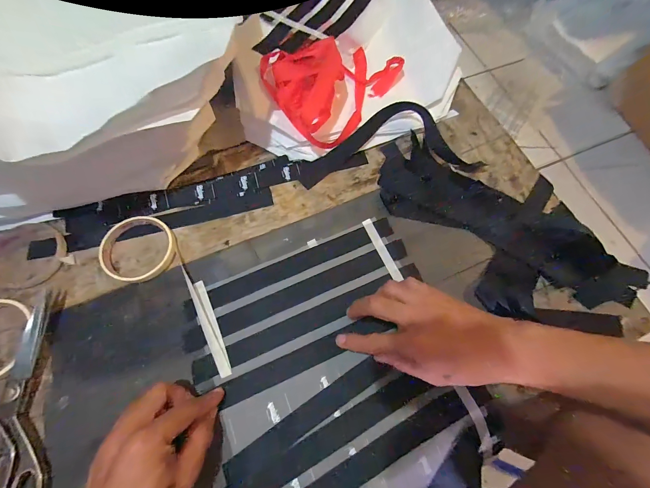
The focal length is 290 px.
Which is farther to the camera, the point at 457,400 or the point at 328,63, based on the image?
the point at 328,63

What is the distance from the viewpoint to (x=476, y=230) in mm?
393

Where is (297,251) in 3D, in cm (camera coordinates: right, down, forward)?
(-3.6, 0.9, 38.8)

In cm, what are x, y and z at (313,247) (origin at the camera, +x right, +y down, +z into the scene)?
(-1.5, 0.4, 39.1)

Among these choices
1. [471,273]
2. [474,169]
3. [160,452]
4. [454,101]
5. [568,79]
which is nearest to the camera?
[160,452]

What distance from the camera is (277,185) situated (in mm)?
423

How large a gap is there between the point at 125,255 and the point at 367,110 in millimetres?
394

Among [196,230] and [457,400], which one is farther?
[196,230]

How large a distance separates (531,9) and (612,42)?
11.05 inches

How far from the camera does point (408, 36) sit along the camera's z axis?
45.9 cm

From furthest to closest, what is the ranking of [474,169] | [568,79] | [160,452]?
1. [568,79]
2. [474,169]
3. [160,452]

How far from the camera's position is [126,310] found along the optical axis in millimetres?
355

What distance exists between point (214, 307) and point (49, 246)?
0.753 feet

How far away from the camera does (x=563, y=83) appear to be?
99.0 centimetres

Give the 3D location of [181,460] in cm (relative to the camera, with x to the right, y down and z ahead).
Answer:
(-12.2, 18.4, 24.9)

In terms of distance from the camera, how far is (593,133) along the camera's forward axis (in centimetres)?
100.9

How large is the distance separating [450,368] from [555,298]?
0.620 ft

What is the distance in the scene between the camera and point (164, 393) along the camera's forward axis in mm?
279

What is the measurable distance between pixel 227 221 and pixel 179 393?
0.211 m

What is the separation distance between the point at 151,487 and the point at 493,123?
0.579 metres

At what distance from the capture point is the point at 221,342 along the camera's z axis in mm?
339

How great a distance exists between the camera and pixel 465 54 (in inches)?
41.57

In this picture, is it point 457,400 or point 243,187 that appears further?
point 243,187
